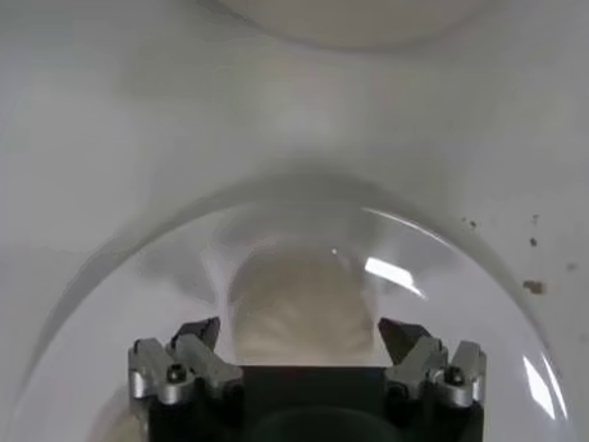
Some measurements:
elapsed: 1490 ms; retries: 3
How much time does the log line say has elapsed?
The log line says 1490 ms have elapsed.
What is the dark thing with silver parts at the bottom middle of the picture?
A two-fingered robot gripper
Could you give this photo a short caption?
A robot gripper hovers over a shiny, pale round dish on a white surface.
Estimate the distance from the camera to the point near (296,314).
About 248 mm
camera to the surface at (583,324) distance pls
About 281 mm
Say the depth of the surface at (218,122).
About 269 mm
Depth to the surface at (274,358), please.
About 254 mm
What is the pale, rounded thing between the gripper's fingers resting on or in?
It appears to be on or in a shiny, round whitish dish.
